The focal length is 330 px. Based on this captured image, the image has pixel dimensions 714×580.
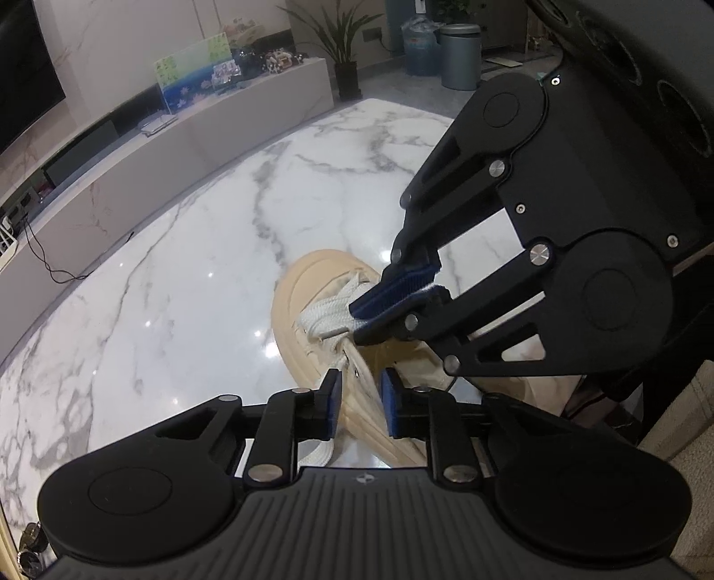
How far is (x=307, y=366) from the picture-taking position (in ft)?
0.72

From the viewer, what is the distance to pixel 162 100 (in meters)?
1.14

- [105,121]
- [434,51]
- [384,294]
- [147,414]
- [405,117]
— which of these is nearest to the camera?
[384,294]

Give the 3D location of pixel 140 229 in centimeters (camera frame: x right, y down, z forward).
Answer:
(-94.5, -28.8, 116.4)

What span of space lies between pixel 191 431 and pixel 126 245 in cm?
49.6

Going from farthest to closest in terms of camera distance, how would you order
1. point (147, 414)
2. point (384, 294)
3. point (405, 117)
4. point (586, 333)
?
point (405, 117) → point (147, 414) → point (384, 294) → point (586, 333)

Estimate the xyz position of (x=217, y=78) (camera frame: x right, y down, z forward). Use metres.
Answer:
(-0.661, -0.990, 1.164)

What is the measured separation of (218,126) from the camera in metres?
1.20

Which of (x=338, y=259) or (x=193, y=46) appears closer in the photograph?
(x=338, y=259)

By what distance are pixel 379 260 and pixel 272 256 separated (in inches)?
4.69

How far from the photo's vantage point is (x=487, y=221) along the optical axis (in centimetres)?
35.3

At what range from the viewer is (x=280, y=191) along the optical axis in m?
0.44

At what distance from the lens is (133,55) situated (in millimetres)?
877

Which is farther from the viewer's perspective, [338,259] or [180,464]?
[338,259]

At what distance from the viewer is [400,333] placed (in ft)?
0.48

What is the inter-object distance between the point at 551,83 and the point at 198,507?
16.1cm

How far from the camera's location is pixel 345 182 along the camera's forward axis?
16.92 inches

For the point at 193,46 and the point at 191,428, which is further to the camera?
the point at 193,46

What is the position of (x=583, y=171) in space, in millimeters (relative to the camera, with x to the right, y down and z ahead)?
(69, -40, 83)

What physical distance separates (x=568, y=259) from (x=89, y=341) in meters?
0.48

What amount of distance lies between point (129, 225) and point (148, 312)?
44.67 inches

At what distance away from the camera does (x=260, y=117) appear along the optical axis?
1.31 meters

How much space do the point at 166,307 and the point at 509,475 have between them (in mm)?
380
